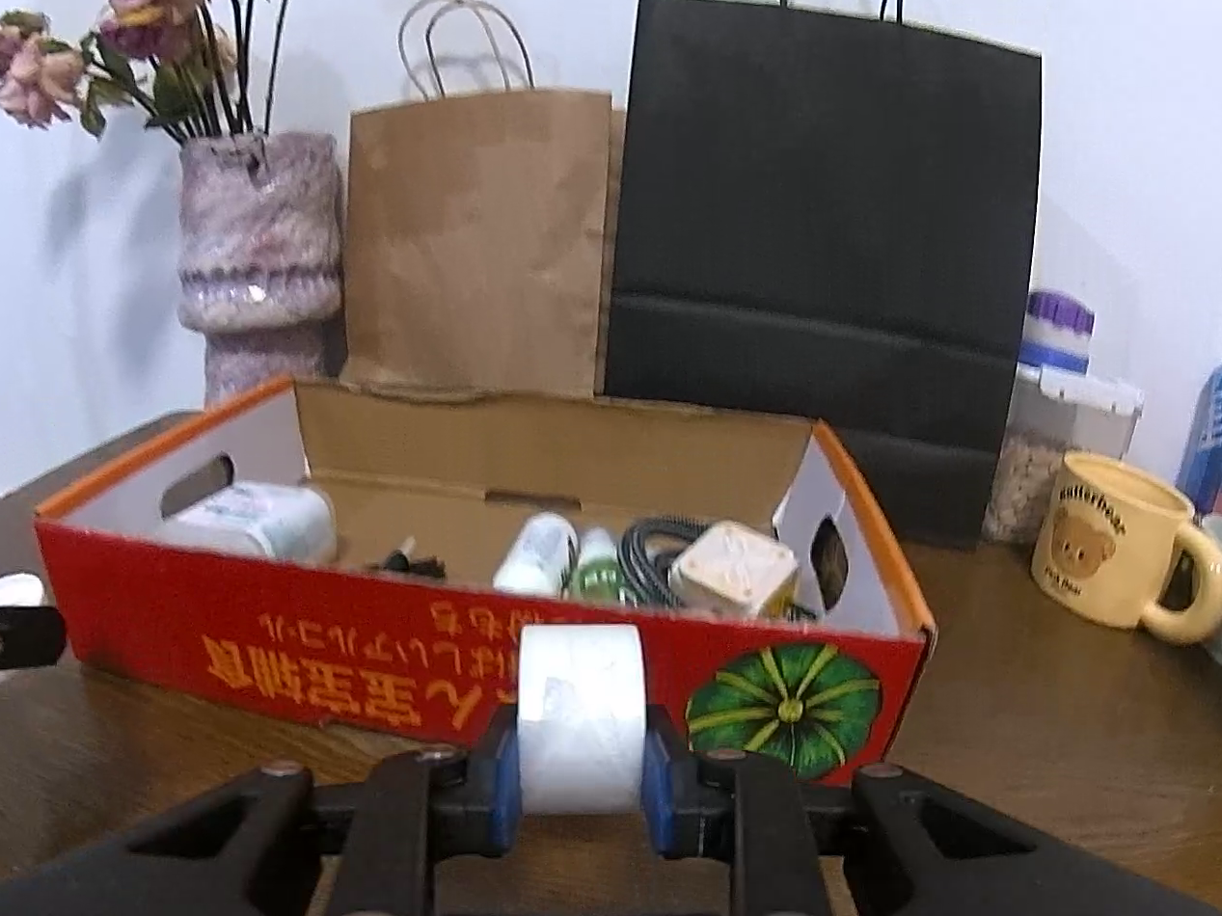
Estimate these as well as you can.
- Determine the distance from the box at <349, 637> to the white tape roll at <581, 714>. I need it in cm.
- About 11.6 cm.
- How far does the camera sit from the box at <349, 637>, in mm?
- About 218 mm.
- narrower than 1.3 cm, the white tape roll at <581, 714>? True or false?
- False.
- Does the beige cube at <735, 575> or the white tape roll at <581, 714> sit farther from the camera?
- The beige cube.
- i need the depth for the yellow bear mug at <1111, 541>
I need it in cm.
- About 32.6 cm.
